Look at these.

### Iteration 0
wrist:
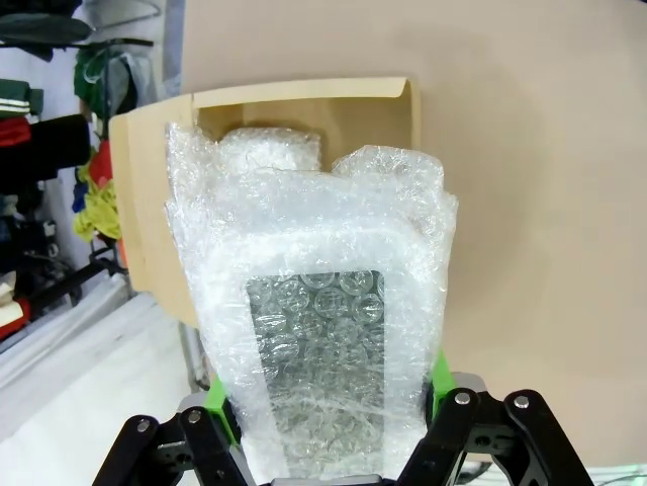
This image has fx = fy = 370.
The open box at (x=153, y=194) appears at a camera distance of 0.36m.
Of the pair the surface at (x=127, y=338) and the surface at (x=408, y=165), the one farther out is the surface at (x=127, y=338).
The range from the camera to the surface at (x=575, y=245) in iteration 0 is 0.31m.

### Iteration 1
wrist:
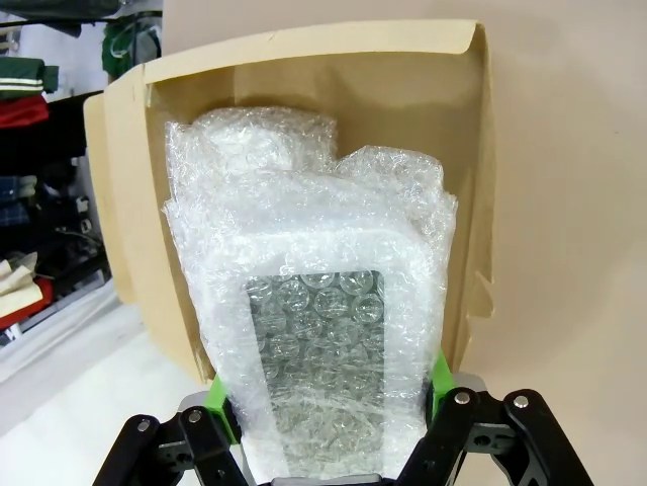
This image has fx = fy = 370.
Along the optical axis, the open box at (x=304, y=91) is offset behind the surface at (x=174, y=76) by 0.06m.

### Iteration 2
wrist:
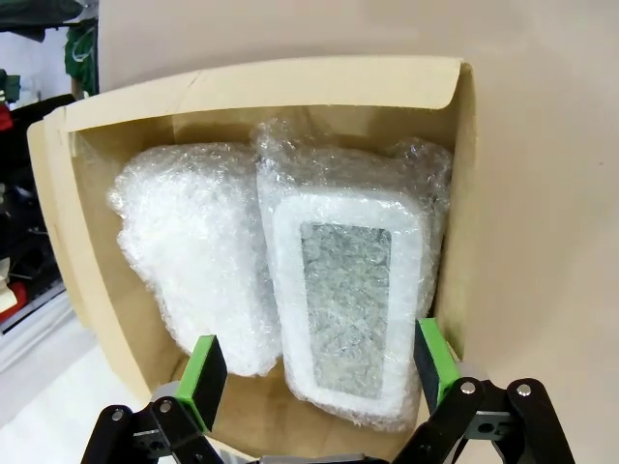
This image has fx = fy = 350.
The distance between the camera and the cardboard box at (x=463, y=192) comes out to 0.11m.
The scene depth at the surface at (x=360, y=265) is 0.15m.
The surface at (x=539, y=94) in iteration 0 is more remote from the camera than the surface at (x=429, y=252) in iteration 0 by 0.18m.
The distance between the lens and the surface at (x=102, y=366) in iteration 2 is 1.16m.
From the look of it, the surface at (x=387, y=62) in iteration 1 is 0.20m from the camera.
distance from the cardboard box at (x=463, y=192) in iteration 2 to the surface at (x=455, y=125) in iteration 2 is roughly 0.07m
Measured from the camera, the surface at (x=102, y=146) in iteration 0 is 1.34m away.
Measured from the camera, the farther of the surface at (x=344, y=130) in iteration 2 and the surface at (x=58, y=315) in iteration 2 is the surface at (x=58, y=315) in iteration 2.
